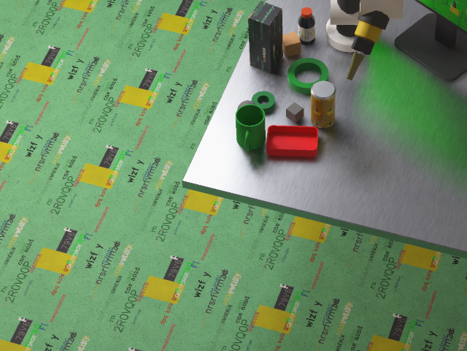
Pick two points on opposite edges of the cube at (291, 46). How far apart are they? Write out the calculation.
Physical size ≈ 6.0 cm
Opposite edges: (288, 33), (293, 54)
Size in the image = √((293 - 288)² + (54 - 33)²) = 22 px
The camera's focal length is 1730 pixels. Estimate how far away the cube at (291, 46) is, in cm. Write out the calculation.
Distance = focal length · physical size / size in the image = 1730 · 6.0 / 22 = 471.8 cm
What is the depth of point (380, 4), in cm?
440.4
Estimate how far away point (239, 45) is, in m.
5.736
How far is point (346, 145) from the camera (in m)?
4.577
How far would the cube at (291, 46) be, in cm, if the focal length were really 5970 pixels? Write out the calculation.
Distance = focal length · physical size / size in the image = 5970 · 6.0 / 22 = 1628.2 cm
